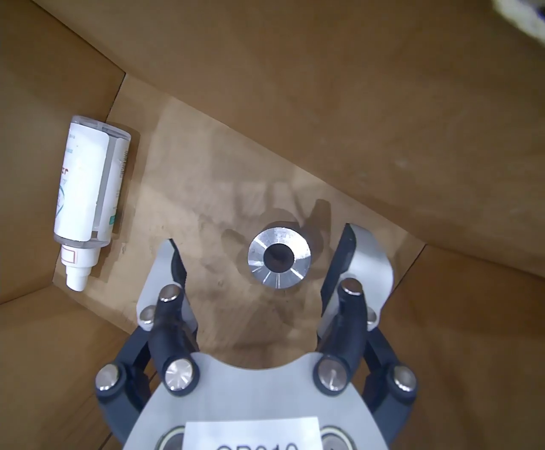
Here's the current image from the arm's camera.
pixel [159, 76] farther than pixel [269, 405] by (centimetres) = 8
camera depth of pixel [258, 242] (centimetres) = 12
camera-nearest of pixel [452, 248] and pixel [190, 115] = pixel [452, 248]
